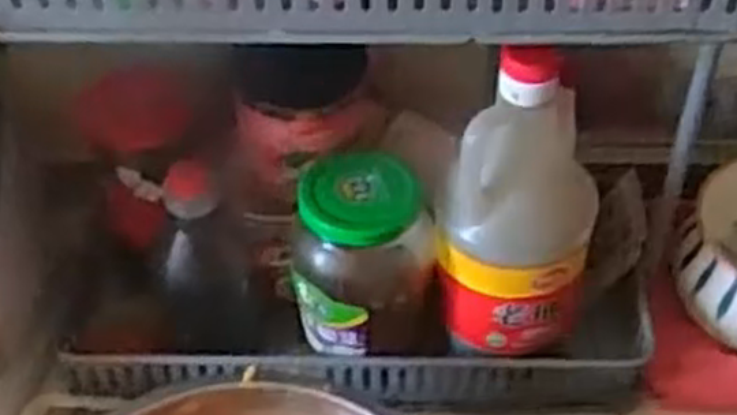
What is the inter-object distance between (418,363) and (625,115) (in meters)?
0.301

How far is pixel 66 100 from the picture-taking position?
23.43 inches

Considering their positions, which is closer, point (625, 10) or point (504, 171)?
point (625, 10)

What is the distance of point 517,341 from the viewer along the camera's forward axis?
60.8 centimetres

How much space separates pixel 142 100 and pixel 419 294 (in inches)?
7.31

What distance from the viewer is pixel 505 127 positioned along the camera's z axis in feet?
1.791

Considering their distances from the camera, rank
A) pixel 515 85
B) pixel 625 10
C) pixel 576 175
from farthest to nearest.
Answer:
1. pixel 576 175
2. pixel 515 85
3. pixel 625 10

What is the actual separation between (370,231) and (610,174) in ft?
0.689

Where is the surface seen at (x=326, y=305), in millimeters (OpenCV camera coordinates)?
(-23, 53, 595)

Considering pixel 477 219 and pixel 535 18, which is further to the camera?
pixel 477 219

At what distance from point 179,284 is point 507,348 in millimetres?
187

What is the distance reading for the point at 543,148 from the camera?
1.813ft

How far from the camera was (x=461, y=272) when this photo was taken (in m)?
0.592

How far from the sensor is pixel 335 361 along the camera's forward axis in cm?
62.3

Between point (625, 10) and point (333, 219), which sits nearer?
point (625, 10)

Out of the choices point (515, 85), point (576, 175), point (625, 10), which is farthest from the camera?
point (576, 175)

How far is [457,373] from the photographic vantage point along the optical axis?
633mm

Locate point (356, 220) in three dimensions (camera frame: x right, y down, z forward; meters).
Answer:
(-0.006, 0.007, 0.566)

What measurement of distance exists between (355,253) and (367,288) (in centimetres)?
2.2

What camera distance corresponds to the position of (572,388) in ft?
2.062

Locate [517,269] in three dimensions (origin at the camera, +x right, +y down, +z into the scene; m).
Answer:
(0.080, 0.033, 0.576)

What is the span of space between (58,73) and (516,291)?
26.9 centimetres

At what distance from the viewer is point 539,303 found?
1.934ft
